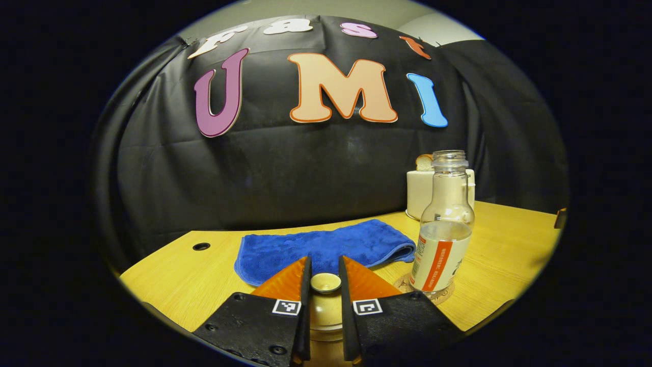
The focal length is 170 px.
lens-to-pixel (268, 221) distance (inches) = 18.7
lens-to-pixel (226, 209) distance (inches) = 17.5
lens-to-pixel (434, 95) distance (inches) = 19.5
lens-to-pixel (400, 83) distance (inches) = 18.2
